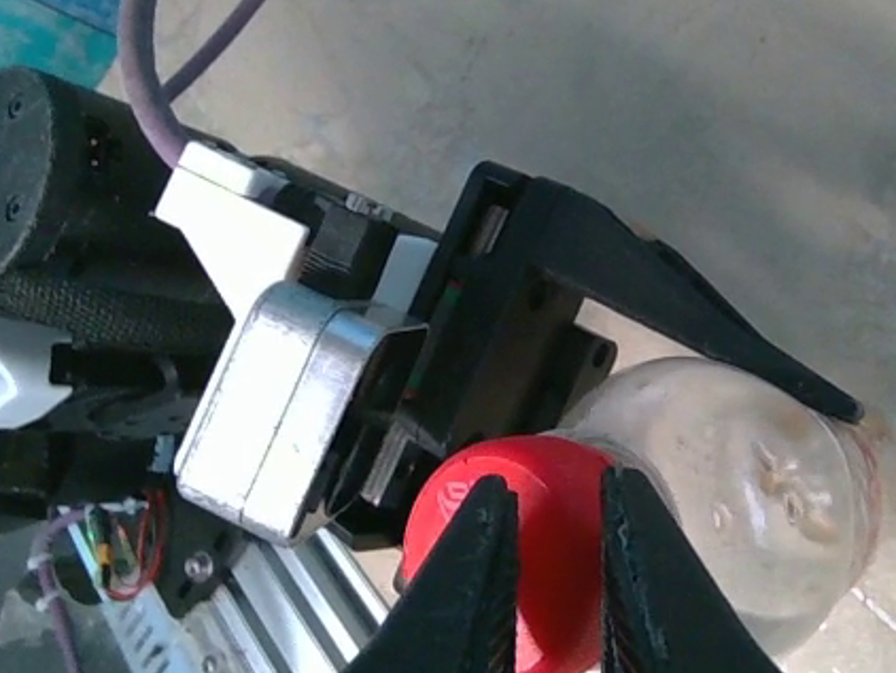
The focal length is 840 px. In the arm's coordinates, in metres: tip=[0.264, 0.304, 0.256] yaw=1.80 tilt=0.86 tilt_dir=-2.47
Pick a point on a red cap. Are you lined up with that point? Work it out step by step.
Red cap: pixel (555, 472)
Where the gripper would land if it went straight down: (591, 513)
Gap right in the picture ≈ -0.005 m
Gap up in the picture ≈ 0.005 m
Picture right, in the arm's axes = (cos(yaw), sin(yaw)) = (cos(1.80), sin(1.80)) = (-0.227, 0.974)
Picture up, in the arm's axes = (-sin(yaw), cos(yaw)) = (-0.974, -0.227)
Move = gap right × picture right + gap up × picture up = -0.005 × (-0.227, 0.974) + 0.005 × (-0.974, -0.227) = (-0.004, -0.006) m
Target = tip + move = (0.264, 0.304) + (-0.004, -0.006) = (0.260, 0.298) m
Distance to move = √((-0.004)² + (-0.006)²) = 0.007 m
Lined up (within 0.02 m)? 0.007 < 0.02, so yes
